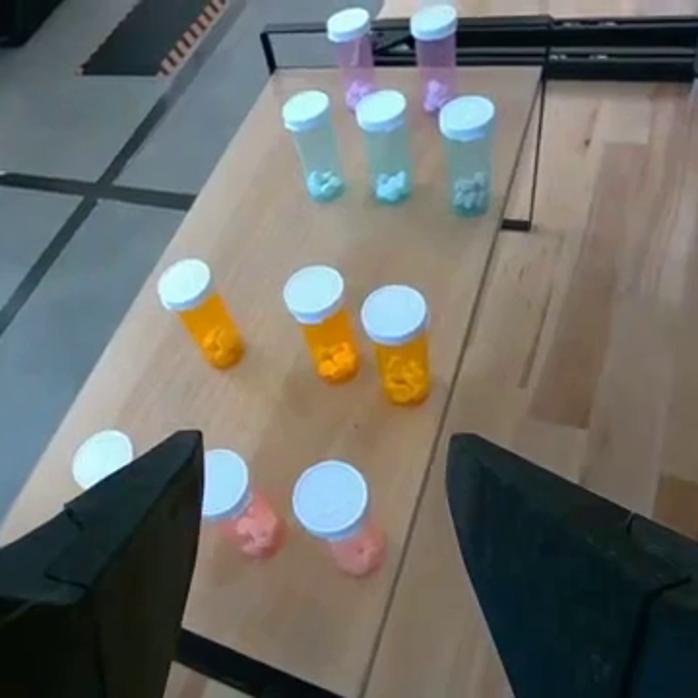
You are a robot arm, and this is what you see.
Are my fingertips within 200 mm of the pink medicine bottle near (328,493)? (Y/N) -> Y
